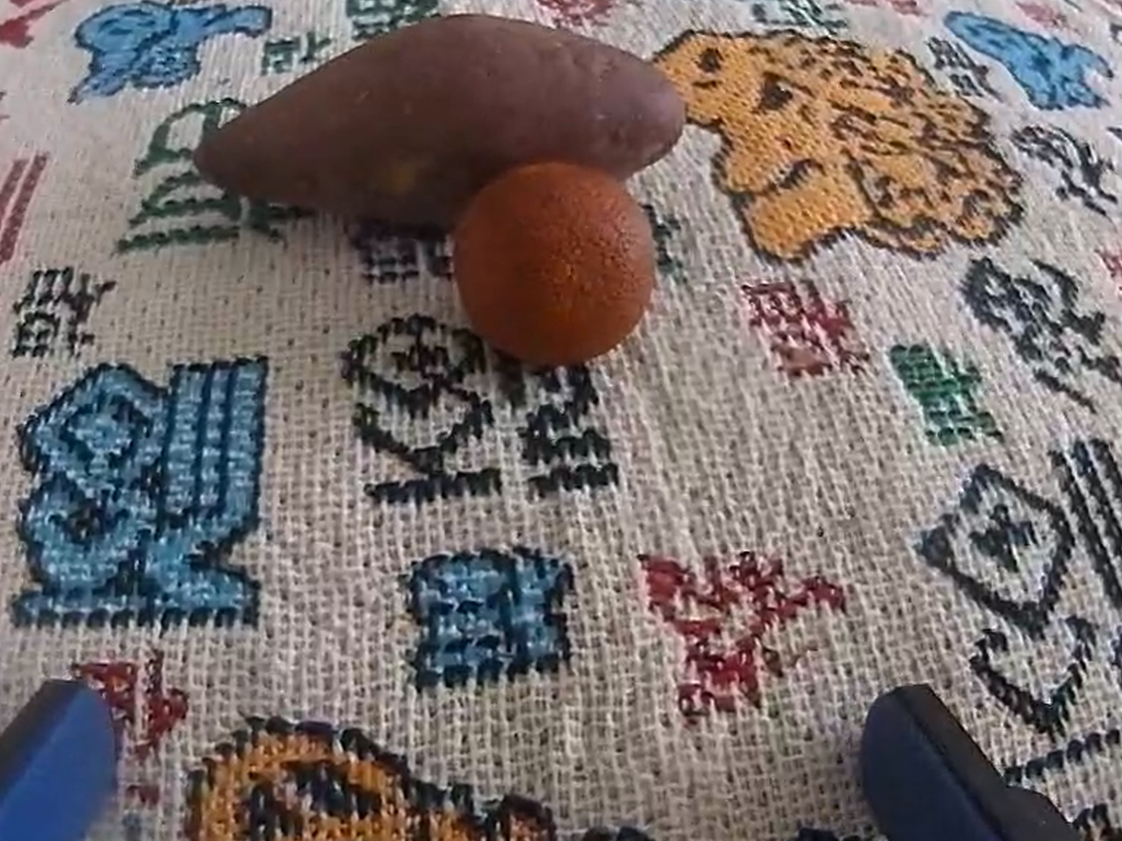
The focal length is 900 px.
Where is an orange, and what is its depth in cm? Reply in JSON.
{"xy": [552, 256], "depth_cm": 13.0}
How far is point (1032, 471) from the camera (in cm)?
13.4
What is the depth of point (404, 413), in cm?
14.3
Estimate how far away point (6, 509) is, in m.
0.13
